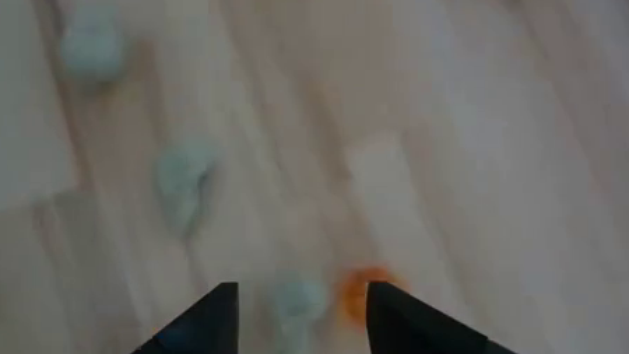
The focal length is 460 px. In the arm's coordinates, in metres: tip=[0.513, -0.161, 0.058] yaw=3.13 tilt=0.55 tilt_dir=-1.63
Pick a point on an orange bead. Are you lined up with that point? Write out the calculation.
Orange bead: pixel (354, 288)
Going straight down, the gripper lands at: (283, 304)
Gap right in the image ≈ 0.026 m
Gap up in the image ≈ 0.006 m
Image right, in the arm's axes = (cos(yaw), sin(yaw)) = (cos(3.13), sin(3.13)) = (-1.000, 0.012)
Image up, in the arm's axes = (-sin(yaw), cos(yaw)) = (-0.012, -1.000)
Move = gap right × image right + gap up × image up = 0.026 × (-1.000, 0.012) + 0.006 × (-0.012, -1.000) = (-0.026, -0.006) m
Goal = tip + move = (0.513, -0.161) + (-0.026, -0.006) = (0.487, -0.167) m
Length of the move = √((-0.026)² + (-0.006)²) = 0.027 m
Lined up (within 0.02 m)? 0.027 ≥ 0.02, so no
